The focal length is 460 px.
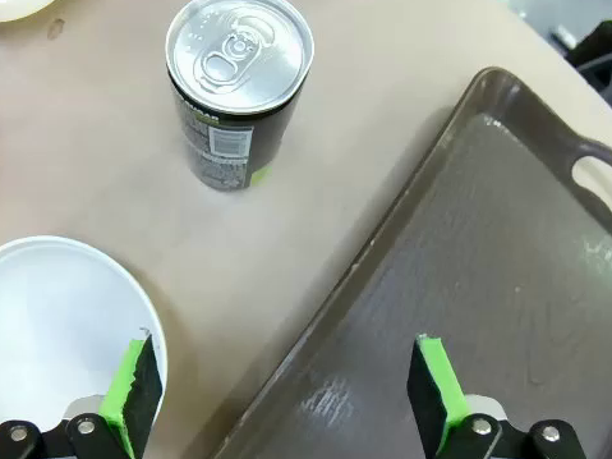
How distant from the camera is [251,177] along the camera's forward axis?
0.758 ft

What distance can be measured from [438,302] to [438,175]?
77mm

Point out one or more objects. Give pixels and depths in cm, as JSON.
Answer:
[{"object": "white bowl", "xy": [44, 329], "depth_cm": 22.4}]

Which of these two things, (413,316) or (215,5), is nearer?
(215,5)

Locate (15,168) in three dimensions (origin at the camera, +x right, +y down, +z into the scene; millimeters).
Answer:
(-169, -35, 233)

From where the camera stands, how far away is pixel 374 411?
0.249 meters

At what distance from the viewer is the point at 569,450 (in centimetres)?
8.0

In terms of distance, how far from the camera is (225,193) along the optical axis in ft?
0.838

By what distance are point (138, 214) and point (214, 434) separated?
0.422 feet

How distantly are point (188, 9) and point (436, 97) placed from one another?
0.191 metres

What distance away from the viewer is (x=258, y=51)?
14.8 cm

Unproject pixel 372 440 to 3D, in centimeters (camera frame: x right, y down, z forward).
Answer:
(3.9, 12.1, 24.6)

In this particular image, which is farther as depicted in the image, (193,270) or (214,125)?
(193,270)

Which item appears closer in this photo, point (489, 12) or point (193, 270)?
point (193, 270)

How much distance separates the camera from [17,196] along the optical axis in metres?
0.231

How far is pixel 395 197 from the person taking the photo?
0.900 ft

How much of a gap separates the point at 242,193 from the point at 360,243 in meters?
0.073

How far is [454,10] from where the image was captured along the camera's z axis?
0.305m
